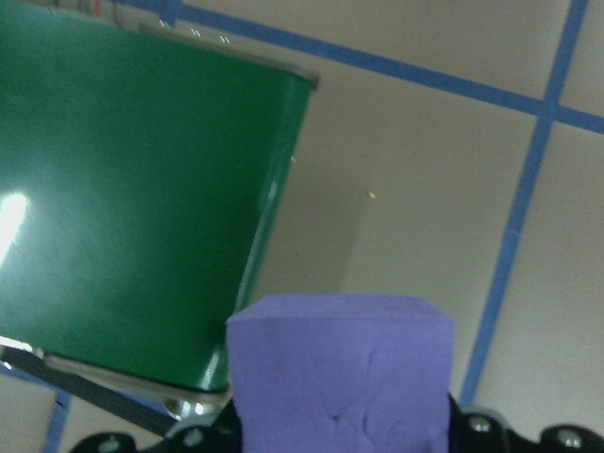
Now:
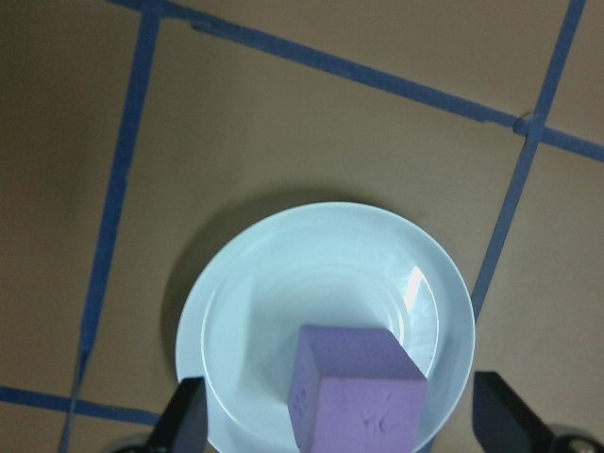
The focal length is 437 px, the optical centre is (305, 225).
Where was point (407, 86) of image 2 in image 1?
out of view
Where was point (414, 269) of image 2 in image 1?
out of view
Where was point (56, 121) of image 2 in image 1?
out of view
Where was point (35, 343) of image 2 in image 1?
out of view
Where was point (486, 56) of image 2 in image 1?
out of view
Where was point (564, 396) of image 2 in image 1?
out of view
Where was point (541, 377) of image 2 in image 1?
out of view
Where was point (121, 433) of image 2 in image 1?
out of view
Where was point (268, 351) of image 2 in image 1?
out of view
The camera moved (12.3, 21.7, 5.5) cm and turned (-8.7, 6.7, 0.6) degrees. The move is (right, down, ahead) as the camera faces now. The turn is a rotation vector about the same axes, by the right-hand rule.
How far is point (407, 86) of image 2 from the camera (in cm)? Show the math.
In image 1: out of view, so can't triangulate
Depth by eye ~ 26.4 cm
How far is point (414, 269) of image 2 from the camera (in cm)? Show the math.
In image 1: out of view, so can't triangulate
Depth by eye ~ 28.0 cm
